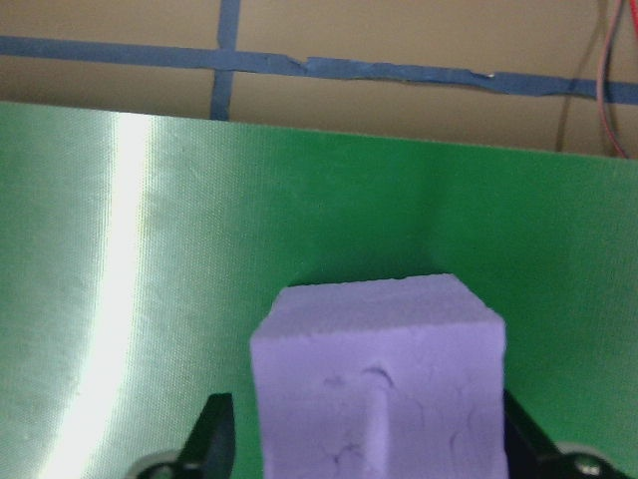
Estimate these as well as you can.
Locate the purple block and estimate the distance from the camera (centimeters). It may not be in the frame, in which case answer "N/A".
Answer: (379, 389), 12 centimeters
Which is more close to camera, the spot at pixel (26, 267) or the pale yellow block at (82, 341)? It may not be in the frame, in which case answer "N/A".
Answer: N/A
